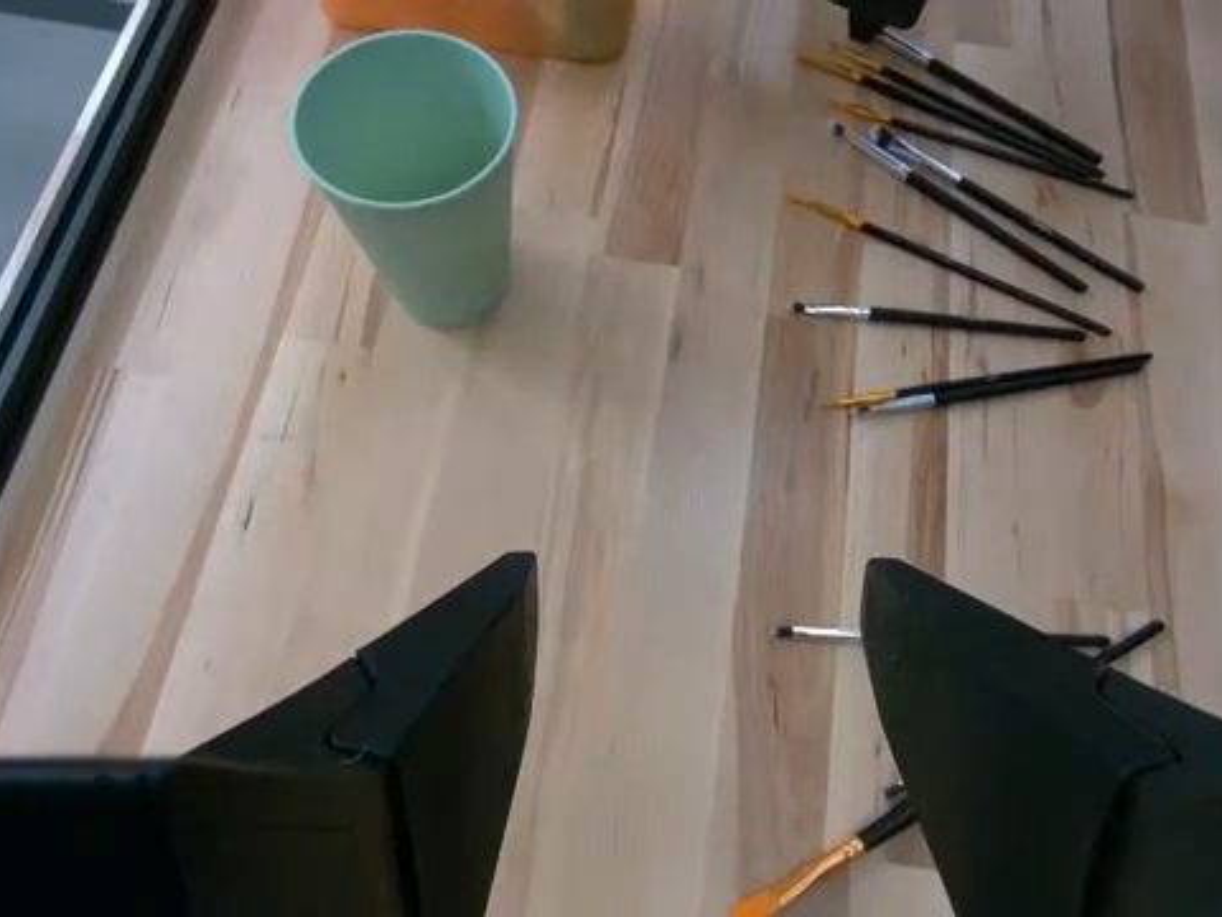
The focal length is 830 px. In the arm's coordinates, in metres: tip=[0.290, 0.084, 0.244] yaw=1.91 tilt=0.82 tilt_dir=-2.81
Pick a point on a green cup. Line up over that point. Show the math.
Green cup: at (406, 103)
Spot straight below the gripper: (655, 794)
Error right in the image ≈ -0.101 m
Error up in the image ≈ 0.251 m
Image right, in the arm's axes = (cos(yaw), sin(yaw)) = (cos(1.91), sin(1.91)) = (-0.333, 0.943)
Image up, in the arm's axes = (-sin(yaw), cos(yaw)) = (-0.943, -0.333)
Move = error right × image right + error up × image up = -0.101 × (-0.333, 0.943) + 0.251 × (-0.943, -0.333) = (-0.203, -0.179) m
Target = tip + move = (0.290, 0.084) + (-0.203, -0.179) = (0.087, -0.095) m
Distance to move = √((-0.203)² + (-0.179)²) = 0.271 m
Lined up before the move (within 0.02 m)? 0.271 ≥ 0.02, so no
